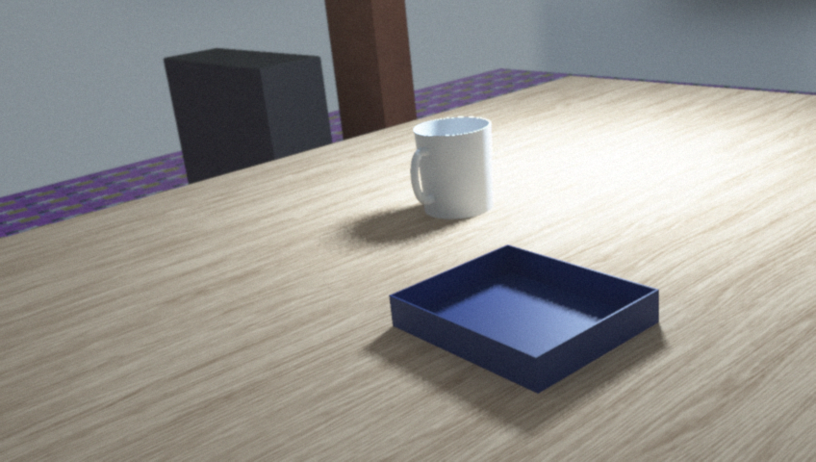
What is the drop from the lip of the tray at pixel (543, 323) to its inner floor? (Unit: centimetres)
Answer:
Approximately 2.9 cm.
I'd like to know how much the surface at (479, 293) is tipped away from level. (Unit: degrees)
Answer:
Approximately 0°.
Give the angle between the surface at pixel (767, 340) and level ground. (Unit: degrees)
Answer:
Approximately 0°.
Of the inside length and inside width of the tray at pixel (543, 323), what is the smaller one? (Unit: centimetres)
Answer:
Approximately 14.8 cm.
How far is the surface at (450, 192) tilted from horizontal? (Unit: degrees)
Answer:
Approximately 88°.
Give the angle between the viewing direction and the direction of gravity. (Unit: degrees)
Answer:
Approximately 70°.
